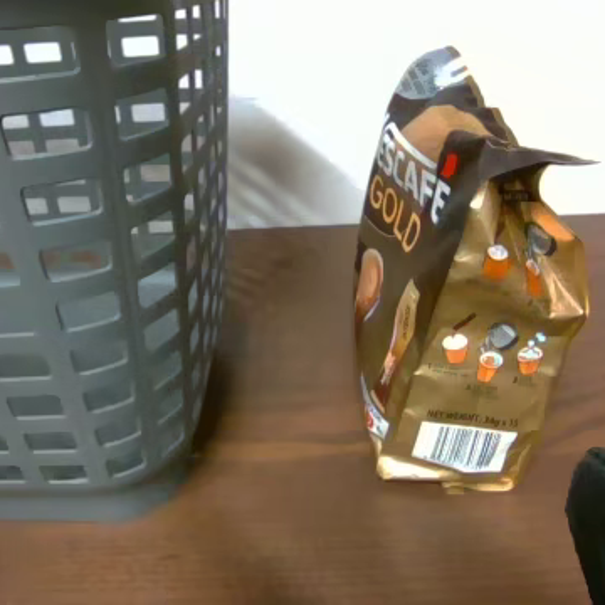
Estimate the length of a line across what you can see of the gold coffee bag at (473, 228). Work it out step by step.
Physical size: about 24.0 cm
Endpoints: (464, 490), (478, 87)
Apparent size = sqrt((478 - 464)^2 + (490 - 87)^2) = 403 px
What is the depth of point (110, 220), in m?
0.186
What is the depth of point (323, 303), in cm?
48.1
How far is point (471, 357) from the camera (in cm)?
26.0
